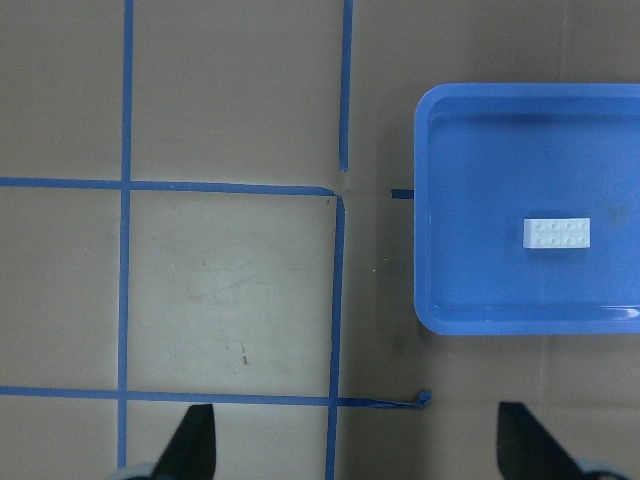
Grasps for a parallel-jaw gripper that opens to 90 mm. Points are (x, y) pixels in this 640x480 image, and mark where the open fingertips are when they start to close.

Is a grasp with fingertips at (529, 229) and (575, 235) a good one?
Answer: No

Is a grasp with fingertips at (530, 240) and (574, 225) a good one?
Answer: No

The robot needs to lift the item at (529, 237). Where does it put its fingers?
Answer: [[552, 209], [552, 256]]

